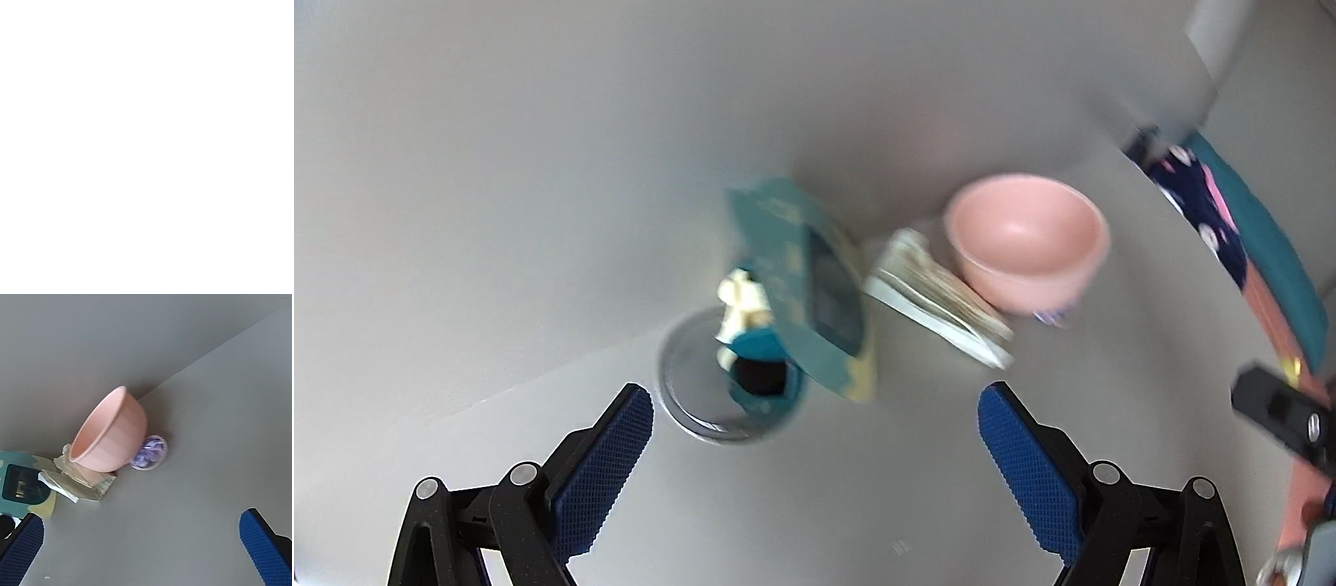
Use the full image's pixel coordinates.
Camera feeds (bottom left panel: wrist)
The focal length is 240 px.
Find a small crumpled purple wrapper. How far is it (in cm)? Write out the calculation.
Pixel: (152, 453)
Edge pixels: (140, 470), (162, 438)
Apparent size = sqrt((162 - 140)**2 + (470 - 438)**2) = 39 px
Actual size ~ 3.9 cm
Depth = focal length * actual size / apparent size = 240 * 3.9 / 39 = 24.0 cm
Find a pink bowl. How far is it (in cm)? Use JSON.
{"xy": [111, 434], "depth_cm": 20.7}
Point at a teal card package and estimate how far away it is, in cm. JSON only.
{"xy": [13, 484], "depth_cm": 24.7}
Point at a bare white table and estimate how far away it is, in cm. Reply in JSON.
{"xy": [258, 457], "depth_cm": 19.8}
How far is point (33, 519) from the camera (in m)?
0.10
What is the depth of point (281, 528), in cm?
15.6
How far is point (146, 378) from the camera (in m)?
0.30
